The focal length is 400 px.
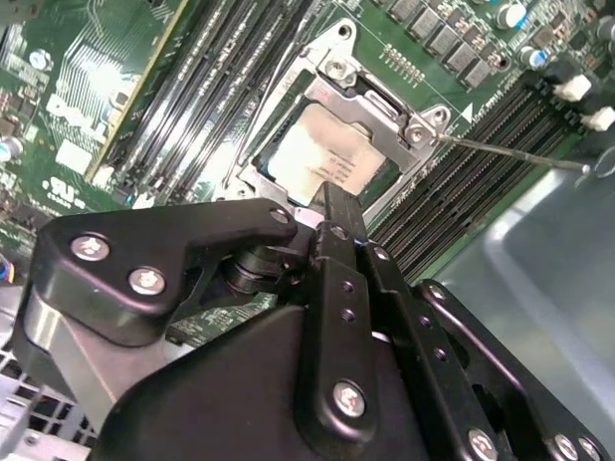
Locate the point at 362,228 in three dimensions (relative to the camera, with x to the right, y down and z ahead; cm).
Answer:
(2.1, -0.1, 15.0)

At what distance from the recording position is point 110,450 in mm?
50

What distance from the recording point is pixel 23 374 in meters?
0.233

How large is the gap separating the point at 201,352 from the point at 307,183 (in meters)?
0.125

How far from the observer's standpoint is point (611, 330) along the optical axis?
0.459ft

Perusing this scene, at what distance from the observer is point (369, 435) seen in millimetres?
62

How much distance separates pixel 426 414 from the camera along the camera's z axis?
2.97 inches

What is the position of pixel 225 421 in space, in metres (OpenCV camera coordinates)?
(-0.012, 0.029, 0.059)

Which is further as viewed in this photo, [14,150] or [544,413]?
[14,150]

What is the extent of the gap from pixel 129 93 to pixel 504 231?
19.3 cm

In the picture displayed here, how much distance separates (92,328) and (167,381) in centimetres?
1.9

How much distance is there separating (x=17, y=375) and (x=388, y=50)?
10.60 inches

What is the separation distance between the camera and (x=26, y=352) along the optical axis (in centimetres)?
7.8

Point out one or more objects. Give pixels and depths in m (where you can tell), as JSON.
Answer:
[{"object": "thin wire lever", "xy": [508, 151]}, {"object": "cpu", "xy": [323, 160], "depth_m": 0.179}]

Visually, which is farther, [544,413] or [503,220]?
[503,220]

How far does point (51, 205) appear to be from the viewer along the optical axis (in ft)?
0.639

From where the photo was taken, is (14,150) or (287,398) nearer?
(287,398)

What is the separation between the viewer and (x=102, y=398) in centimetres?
6.4
